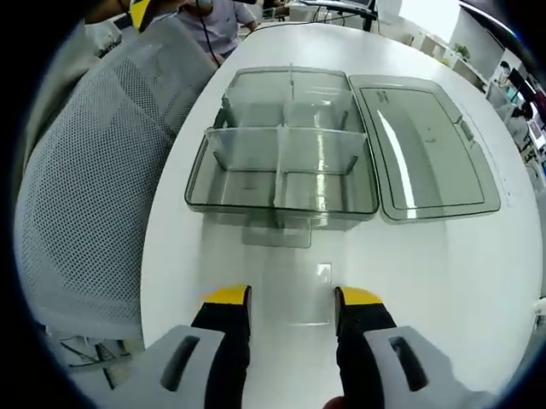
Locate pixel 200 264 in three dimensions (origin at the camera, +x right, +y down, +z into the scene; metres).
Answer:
(-0.069, 0.047, 0.129)

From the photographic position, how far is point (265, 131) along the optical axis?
10.8 centimetres

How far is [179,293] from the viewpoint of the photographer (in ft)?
0.39

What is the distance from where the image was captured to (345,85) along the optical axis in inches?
5.72

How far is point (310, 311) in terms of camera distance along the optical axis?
0.12 meters

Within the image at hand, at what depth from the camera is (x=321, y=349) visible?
10.4cm

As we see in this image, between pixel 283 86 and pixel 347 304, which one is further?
pixel 283 86

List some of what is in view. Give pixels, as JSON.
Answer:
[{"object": "large white desk", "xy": [478, 282]}, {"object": "small clear divider", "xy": [294, 294]}, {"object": "clear compartment box", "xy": [281, 166]}, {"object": "grey mesh chair", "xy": [95, 196]}]

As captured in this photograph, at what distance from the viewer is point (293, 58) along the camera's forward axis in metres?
0.25

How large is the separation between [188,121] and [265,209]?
0.620 ft

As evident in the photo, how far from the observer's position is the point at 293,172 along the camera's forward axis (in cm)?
15.3

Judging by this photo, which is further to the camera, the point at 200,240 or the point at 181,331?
the point at 200,240

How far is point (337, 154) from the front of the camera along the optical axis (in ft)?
0.41

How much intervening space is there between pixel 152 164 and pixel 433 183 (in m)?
0.29

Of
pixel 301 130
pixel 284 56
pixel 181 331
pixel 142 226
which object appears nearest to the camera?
pixel 181 331

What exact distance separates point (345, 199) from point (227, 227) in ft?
0.32

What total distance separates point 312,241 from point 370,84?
176mm

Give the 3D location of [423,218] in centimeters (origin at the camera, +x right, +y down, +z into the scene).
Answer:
(8.8, 0.7, 9.1)
